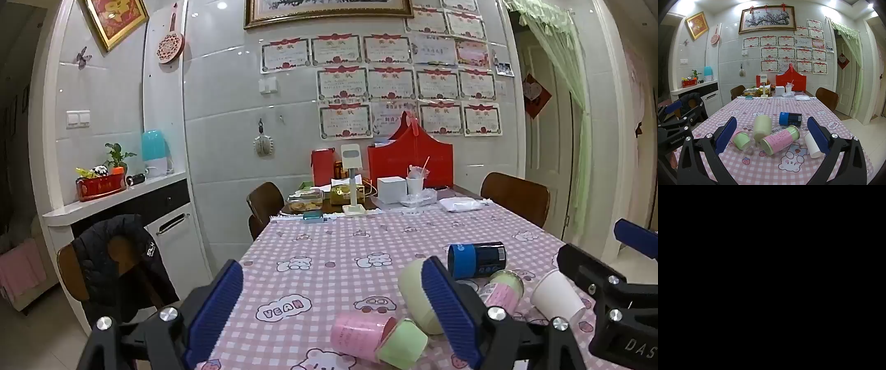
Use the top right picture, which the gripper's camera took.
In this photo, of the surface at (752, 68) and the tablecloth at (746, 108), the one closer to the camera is the tablecloth at (746, 108).
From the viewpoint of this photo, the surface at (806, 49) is 47.5 inches away.
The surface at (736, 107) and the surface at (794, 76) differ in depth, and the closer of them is the surface at (736, 107).
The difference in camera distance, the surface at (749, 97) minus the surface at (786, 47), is -14.9 inches.
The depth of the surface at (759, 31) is 46.8 inches.
